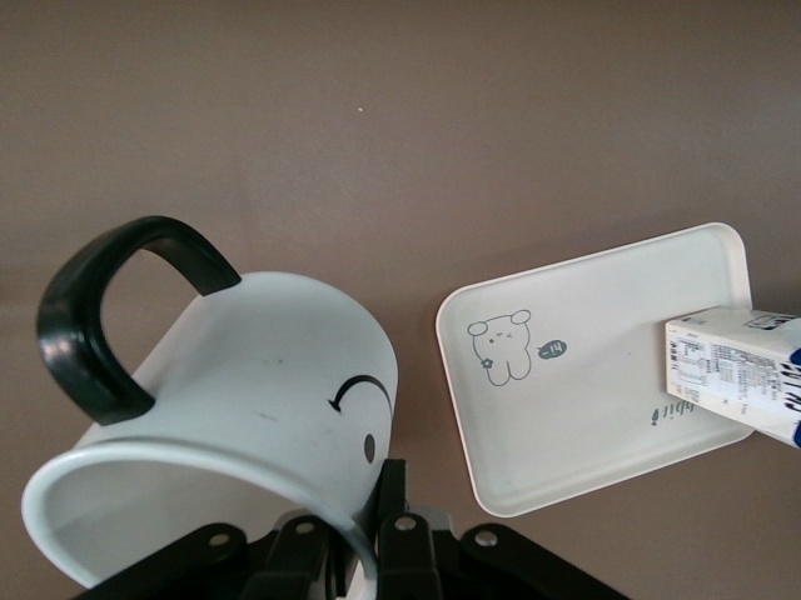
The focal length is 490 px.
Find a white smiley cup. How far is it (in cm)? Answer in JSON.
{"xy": [254, 415], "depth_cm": 11.9}
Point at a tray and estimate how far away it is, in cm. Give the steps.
Location: (552, 349)
Edges: (580, 259), (636, 475)
Apparent span = √((636 - 580)² + (475 - 259)²) = 223 px
Real span ≈ 21.8 cm
Depth = focal length · real span / apparent span = 490 · 21.8 / 223 = 47.9 cm
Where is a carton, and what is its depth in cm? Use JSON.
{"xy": [732, 356], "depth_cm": 36.7}
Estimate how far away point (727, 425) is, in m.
0.481
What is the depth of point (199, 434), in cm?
11.1
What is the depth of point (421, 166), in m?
0.408
